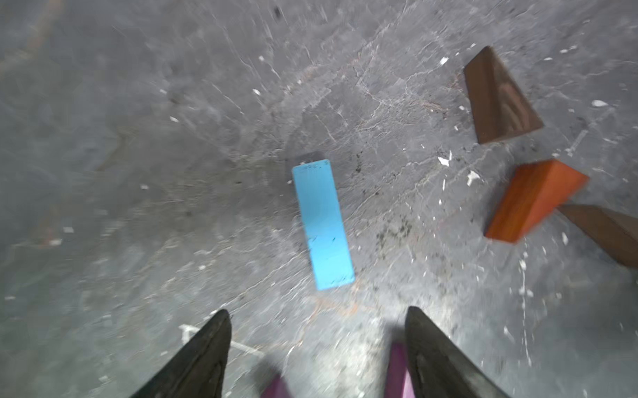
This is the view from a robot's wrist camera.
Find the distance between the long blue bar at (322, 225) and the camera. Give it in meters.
0.171 meters
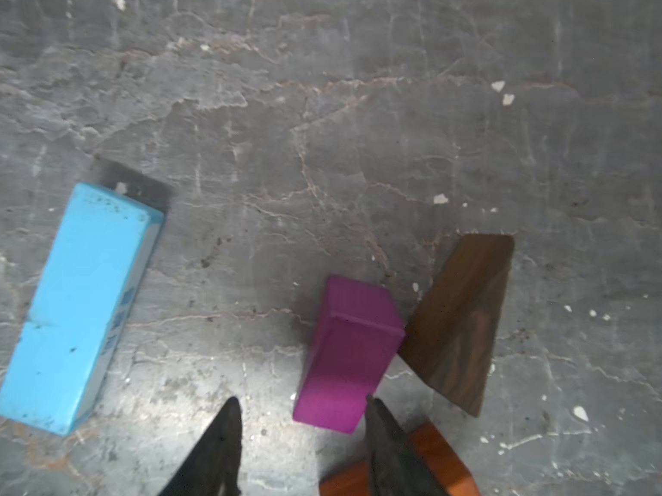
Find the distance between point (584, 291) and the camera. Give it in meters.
0.151 meters
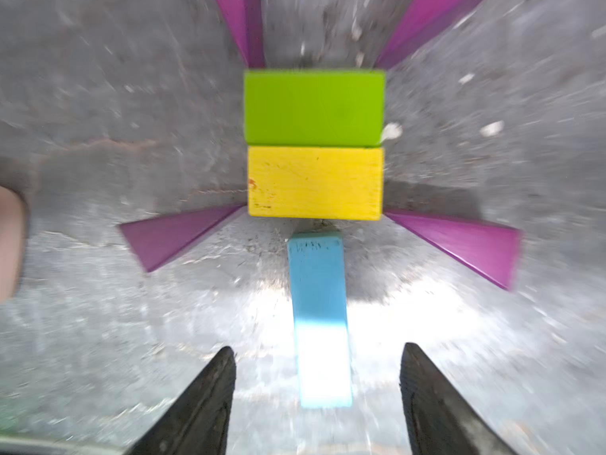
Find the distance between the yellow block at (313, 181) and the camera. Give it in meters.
0.117 meters
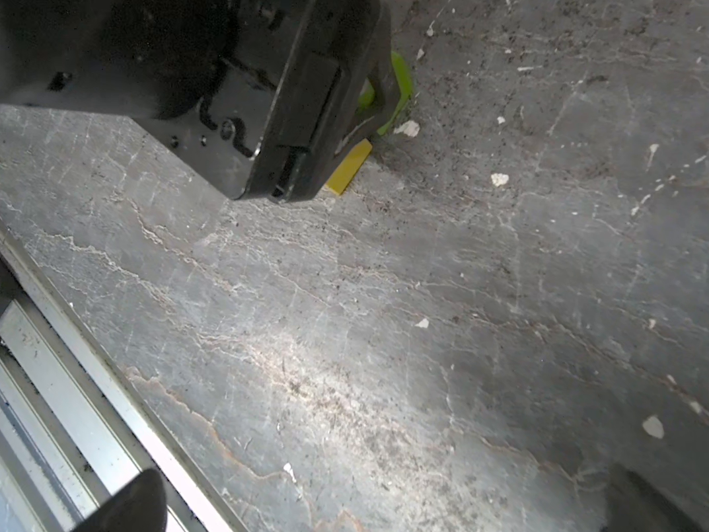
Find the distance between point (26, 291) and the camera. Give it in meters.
0.298 meters
